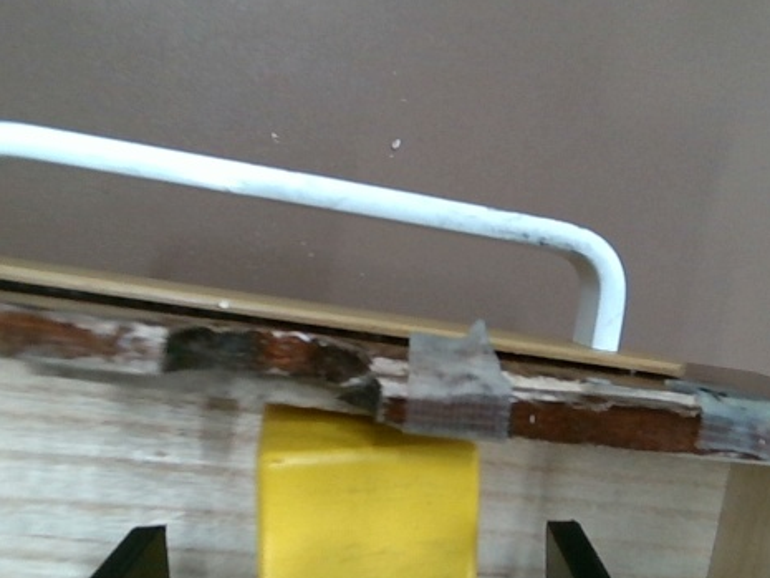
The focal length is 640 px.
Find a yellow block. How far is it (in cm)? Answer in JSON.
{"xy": [368, 505], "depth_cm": 13.7}
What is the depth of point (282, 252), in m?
0.292
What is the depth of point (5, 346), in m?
0.104
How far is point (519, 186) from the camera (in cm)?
30.5
